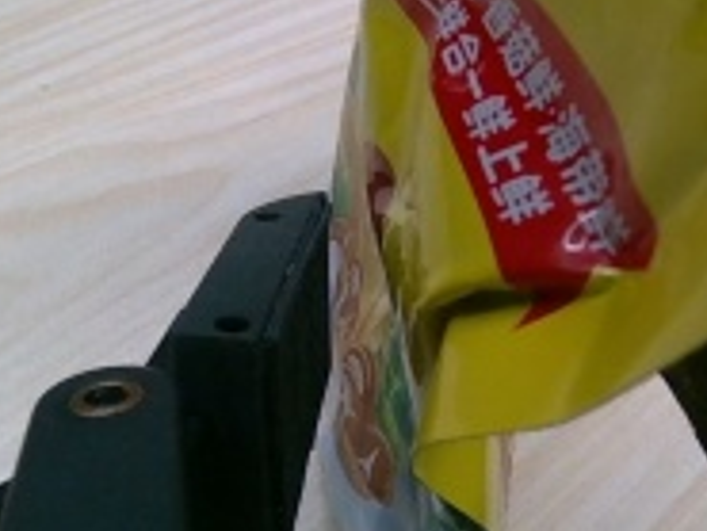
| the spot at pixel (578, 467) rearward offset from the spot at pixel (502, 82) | 108 mm |
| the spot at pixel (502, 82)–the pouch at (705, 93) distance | 21 mm |
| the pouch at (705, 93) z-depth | 45 mm |
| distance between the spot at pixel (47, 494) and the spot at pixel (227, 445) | 20 mm |
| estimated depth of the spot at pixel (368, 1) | 71 mm |
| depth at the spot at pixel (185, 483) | 68 mm |
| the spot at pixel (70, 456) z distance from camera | 69 mm |
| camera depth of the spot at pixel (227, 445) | 81 mm |
